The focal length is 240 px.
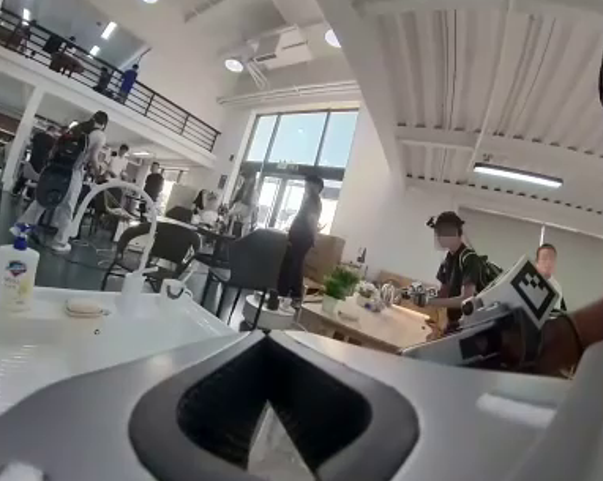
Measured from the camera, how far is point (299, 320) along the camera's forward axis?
2.174 m

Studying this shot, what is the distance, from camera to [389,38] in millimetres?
1578

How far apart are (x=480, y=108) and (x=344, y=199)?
3267mm

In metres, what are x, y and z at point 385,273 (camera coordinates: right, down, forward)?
(1.621, 0.644, 4.537)

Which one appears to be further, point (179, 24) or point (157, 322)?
point (179, 24)

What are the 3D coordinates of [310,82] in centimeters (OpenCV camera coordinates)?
(31.7, -408.4, 546.3)

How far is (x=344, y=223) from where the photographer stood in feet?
16.492

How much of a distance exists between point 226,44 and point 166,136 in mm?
3323

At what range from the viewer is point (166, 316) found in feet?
2.082

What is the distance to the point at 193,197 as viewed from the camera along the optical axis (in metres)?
6.383

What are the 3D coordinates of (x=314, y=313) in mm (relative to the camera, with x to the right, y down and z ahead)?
(87, 448, 1459)

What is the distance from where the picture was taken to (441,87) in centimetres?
198.0

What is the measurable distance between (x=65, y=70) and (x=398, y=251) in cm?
826.8

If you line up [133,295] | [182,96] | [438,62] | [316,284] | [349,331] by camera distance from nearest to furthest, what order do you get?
[133,295], [349,331], [438,62], [316,284], [182,96]

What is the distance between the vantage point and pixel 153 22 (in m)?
3.948

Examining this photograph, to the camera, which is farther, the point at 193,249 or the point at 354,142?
the point at 354,142

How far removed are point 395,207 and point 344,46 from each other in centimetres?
359.5

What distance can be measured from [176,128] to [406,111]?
19.665 ft

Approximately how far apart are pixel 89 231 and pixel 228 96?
594.7cm

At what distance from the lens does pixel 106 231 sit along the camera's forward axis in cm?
319.8

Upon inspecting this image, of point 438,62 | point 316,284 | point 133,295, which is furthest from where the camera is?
point 316,284

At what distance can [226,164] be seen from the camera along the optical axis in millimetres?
6566

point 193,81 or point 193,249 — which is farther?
point 193,81
